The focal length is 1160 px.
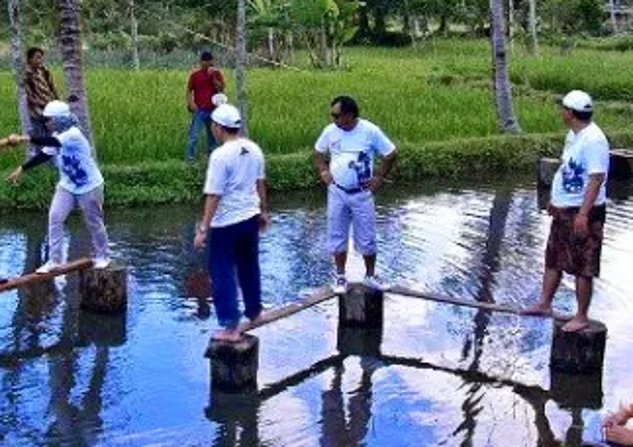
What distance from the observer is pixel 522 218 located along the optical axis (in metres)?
12.9

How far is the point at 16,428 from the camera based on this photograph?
6701 millimetres

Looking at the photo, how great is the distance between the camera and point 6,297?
368 inches

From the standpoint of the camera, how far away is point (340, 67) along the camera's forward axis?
28.0 meters

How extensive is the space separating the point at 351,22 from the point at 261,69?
36.4ft

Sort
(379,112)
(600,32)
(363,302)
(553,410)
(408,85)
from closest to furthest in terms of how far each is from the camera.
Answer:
(553,410), (363,302), (379,112), (408,85), (600,32)

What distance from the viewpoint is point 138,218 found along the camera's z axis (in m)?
12.4

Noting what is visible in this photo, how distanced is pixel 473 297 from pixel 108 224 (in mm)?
4359

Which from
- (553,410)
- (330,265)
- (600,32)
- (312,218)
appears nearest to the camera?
(553,410)

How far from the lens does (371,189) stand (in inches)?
337

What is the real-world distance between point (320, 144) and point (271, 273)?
201 centimetres

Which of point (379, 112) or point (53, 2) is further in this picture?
point (53, 2)

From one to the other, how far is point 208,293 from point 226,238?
7.66 feet

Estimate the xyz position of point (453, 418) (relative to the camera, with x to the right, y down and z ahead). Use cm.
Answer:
(82, 116, 690)

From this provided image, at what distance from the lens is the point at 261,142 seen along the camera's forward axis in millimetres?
14996

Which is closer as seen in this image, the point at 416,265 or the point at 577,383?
the point at 577,383

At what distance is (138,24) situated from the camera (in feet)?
113

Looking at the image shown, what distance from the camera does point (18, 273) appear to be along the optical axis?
10106 mm

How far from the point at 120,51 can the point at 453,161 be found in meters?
22.6

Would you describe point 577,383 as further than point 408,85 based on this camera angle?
No

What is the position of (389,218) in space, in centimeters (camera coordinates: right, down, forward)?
(79, -5, 1260)

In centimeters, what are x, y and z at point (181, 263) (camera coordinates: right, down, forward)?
(-121, 36, 1048)

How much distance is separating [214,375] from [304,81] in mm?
14910
